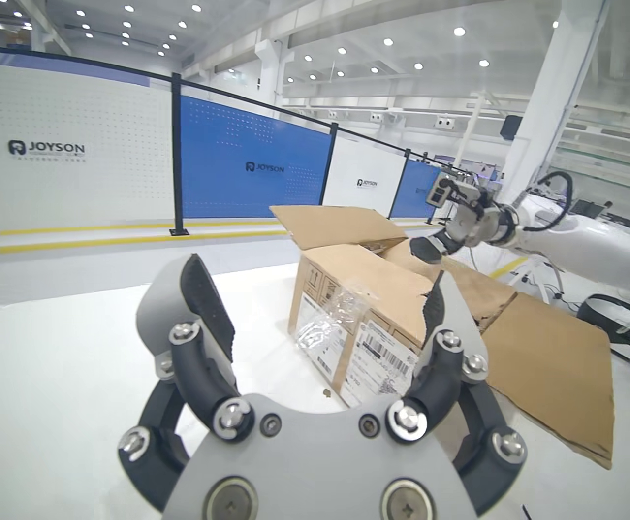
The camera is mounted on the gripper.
1. Note to self: check how much farther pixel column 292, row 134 is from the camera than pixel column 279, row 271. Use m. Answer in JSON.
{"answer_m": 1.62}
2. is the camera less than 1.4 m away from pixel column 244, row 142
Answer in JSON.
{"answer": false}
3. Estimate the distance from the camera to pixel column 322, row 289. Use m. Answer in JSON.
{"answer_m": 0.32}
